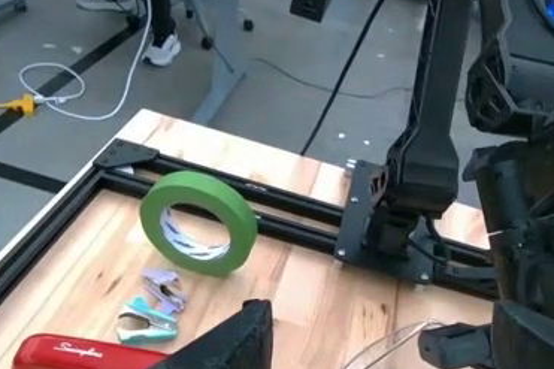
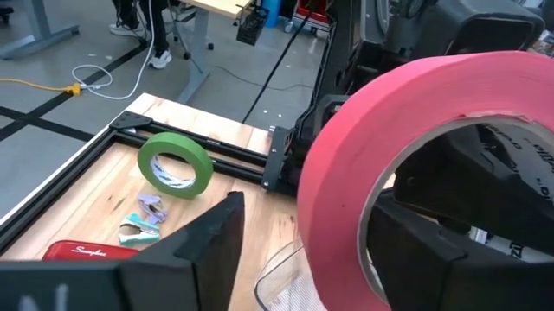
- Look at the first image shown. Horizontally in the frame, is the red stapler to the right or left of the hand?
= left
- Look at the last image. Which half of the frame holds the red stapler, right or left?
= left
